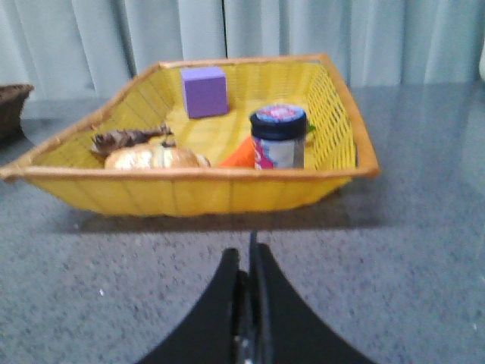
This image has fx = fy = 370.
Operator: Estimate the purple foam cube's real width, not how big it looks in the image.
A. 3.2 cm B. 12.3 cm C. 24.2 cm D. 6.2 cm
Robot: D
